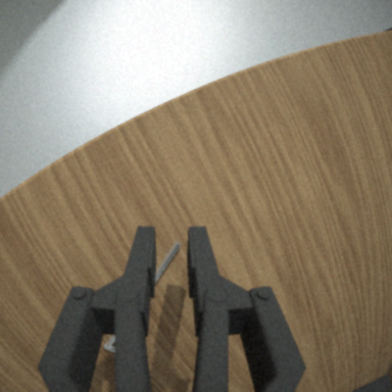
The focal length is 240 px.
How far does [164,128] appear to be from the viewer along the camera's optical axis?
0.374ft

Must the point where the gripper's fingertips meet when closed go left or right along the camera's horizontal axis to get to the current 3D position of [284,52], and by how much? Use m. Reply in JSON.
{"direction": "right", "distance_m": 0.440}

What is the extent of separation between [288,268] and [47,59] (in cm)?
99.4

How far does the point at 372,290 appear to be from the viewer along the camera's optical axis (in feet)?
0.582

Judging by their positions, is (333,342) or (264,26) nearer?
(333,342)

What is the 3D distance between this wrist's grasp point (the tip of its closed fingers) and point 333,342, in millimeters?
189

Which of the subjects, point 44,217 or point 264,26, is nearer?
point 44,217

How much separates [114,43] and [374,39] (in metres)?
0.878

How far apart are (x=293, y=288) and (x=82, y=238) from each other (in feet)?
0.434

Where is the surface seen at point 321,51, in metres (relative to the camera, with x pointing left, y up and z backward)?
(-0.093, 0.103, -0.139)

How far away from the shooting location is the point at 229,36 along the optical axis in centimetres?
88.2

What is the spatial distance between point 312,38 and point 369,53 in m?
1.198

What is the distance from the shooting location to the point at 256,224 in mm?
132

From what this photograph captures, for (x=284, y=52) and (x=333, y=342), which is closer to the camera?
(x=333, y=342)

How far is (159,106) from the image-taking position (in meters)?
0.113

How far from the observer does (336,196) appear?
0.149 metres

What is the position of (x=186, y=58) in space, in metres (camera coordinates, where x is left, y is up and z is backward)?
(0.029, 0.532, -0.841)

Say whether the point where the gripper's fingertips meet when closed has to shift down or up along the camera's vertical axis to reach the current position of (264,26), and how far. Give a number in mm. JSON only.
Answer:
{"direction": "up", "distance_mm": 809}

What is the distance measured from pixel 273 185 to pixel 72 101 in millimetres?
843

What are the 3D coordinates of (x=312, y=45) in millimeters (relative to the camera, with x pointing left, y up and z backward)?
(-630, 780, -1008)

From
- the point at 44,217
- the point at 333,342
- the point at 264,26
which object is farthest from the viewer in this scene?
the point at 264,26

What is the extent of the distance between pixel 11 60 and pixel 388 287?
119.6cm

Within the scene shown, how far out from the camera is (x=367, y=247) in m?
0.167

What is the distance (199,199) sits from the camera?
4.80 inches

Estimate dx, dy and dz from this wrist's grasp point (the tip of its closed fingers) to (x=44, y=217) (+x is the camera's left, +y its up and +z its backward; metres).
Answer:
(0.062, 0.010, 0.002)

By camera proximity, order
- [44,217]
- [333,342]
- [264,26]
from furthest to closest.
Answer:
[264,26] → [333,342] → [44,217]

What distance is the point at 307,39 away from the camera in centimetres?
99.8
